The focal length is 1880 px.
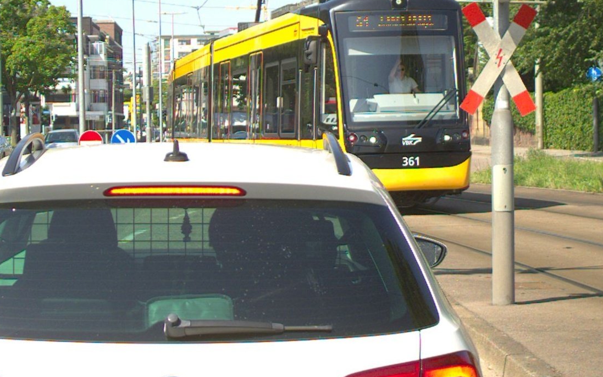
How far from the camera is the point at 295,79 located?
1296 inches

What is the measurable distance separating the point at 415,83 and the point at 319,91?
1611 millimetres

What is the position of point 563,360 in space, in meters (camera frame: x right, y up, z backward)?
(1.48, -0.96, -10.74)

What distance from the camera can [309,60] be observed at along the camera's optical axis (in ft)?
98.6

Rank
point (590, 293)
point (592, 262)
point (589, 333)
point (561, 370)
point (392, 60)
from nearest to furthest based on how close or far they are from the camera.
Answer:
point (561, 370) → point (589, 333) → point (590, 293) → point (592, 262) → point (392, 60)

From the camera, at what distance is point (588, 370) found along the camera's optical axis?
33.8 ft

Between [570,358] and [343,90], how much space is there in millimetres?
19034

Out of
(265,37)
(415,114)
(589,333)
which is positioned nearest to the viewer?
(589,333)

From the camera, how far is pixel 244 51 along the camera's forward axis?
3821 cm

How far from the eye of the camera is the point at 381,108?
2976cm

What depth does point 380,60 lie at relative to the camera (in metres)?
30.9

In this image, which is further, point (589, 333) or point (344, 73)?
point (344, 73)

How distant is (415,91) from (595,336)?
1905 cm

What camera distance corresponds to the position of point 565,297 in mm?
14624

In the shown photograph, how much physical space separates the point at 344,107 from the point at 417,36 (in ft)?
5.51

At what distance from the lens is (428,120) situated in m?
29.6

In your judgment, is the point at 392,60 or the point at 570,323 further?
the point at 392,60

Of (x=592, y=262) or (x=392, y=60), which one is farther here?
(x=392, y=60)

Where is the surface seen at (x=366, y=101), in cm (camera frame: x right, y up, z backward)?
(102, 136, -2957)

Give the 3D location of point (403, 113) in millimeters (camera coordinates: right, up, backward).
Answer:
(1561, 1142, -28977)

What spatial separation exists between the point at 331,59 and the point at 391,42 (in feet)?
3.83

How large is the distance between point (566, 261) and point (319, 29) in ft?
40.8

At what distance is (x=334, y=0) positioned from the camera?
103 feet
